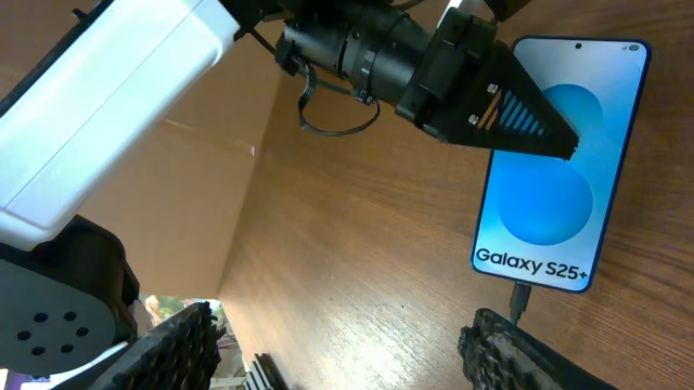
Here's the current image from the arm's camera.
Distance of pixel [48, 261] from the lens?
I'd estimate 200 millimetres.
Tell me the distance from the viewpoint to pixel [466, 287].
Approximately 314 millimetres.
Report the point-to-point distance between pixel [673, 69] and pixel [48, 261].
About 403 millimetres, straight-line.
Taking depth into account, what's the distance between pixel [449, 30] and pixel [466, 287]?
It's about 221 millimetres.
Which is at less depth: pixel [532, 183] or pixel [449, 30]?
Pixel [449, 30] sits closer.
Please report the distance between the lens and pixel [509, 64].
It's about 191 millimetres away.
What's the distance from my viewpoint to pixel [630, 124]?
It's about 200 millimetres away.
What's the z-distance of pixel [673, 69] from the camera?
That's 227 millimetres.
